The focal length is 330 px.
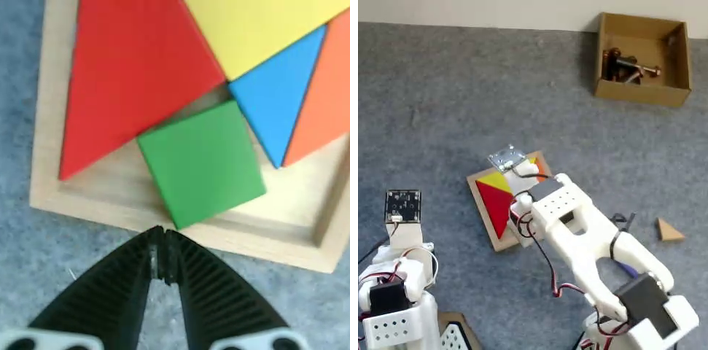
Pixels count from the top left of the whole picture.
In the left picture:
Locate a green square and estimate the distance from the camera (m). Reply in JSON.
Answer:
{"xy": [200, 164], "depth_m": 0.113}

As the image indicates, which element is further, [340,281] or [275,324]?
[340,281]

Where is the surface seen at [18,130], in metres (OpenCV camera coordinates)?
(-0.058, -0.017, 0.125)

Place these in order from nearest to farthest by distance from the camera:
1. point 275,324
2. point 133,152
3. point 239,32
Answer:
point 275,324 < point 239,32 < point 133,152

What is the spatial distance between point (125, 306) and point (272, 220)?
0.067 m

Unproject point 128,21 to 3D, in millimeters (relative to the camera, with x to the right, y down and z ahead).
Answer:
(-14, -47, 101)

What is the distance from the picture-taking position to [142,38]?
0.102 m

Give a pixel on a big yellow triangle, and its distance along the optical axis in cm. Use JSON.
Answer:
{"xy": [259, 25], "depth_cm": 9.9}

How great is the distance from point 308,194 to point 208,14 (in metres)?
0.072

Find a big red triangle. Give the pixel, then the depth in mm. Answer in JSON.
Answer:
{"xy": [128, 81], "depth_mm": 107}

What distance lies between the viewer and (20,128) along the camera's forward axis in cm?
12.5

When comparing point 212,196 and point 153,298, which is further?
point 153,298

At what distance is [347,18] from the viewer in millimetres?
98

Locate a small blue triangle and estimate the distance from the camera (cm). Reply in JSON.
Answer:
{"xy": [277, 90], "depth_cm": 10.5}

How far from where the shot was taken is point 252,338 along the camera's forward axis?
76 mm

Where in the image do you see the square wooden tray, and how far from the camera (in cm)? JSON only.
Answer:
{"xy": [46, 156], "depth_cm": 11.9}

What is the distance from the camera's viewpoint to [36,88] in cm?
12.0

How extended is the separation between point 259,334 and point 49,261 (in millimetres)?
97

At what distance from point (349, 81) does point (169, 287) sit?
105 millimetres

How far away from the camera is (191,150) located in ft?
0.365

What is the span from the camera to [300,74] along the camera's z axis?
103mm

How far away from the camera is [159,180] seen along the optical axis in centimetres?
11.4
